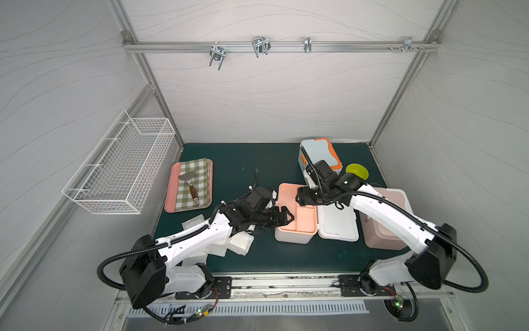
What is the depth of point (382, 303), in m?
0.723
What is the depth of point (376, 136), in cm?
120.4
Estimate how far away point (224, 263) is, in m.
0.811
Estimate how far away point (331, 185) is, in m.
0.565
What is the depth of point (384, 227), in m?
0.493
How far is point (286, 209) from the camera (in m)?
0.714
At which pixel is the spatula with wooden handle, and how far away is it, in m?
(190, 175), 1.082 m
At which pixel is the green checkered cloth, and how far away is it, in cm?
(201, 181), 105.0 cm
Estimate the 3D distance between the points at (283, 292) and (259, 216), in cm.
33.0
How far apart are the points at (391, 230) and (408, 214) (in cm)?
5.4
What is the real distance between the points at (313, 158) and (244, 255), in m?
0.529
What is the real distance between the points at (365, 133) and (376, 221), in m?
0.841
